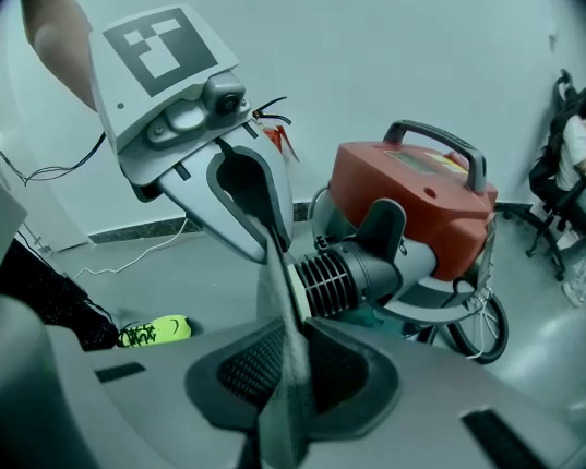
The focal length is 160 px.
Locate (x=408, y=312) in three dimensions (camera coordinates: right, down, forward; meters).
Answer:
(0.126, 0.085, 0.146)

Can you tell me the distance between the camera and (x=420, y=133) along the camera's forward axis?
150 millimetres

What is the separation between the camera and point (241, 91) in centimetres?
8.2

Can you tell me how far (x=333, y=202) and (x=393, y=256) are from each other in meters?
0.109

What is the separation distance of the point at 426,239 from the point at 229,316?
0.530 meters

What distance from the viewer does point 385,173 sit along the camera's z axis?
0.121 m

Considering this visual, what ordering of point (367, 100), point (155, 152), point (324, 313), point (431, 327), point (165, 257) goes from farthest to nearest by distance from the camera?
point (165, 257), point (367, 100), point (431, 327), point (324, 313), point (155, 152)

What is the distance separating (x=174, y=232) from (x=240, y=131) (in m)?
0.835

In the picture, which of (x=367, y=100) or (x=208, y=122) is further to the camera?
(x=367, y=100)

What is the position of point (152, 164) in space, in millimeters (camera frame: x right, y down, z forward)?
(-85, -42, 77)

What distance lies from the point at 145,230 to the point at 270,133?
32.29 inches

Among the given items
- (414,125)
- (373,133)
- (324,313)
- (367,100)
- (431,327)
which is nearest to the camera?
(324,313)

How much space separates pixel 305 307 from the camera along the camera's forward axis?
0.360 ft

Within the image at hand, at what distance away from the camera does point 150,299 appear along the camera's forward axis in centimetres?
49.3

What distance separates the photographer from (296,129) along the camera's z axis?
0.479m

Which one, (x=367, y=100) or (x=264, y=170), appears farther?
(x=367, y=100)

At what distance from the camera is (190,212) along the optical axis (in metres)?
0.094

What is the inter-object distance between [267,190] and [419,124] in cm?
20.2

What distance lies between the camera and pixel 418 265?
119 millimetres

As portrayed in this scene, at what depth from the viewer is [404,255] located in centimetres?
11.6

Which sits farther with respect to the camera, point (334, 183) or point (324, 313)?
point (334, 183)

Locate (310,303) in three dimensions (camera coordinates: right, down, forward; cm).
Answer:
(1.3, 5.1, 11.4)

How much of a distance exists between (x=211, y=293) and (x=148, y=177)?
0.540m
